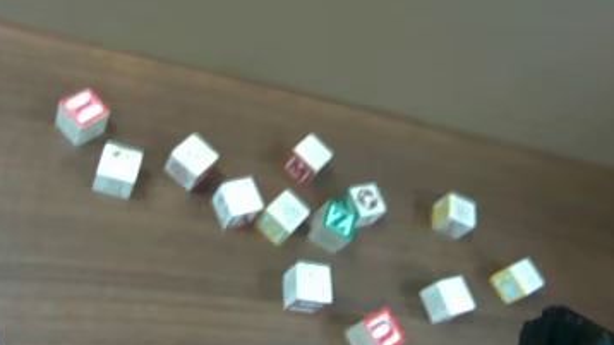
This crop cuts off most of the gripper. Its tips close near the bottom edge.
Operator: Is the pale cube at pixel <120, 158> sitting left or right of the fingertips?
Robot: left
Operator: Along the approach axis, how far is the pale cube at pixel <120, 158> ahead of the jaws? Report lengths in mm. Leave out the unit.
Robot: 325
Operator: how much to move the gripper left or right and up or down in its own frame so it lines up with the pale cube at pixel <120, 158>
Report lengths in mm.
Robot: 120 to the left / 138 down
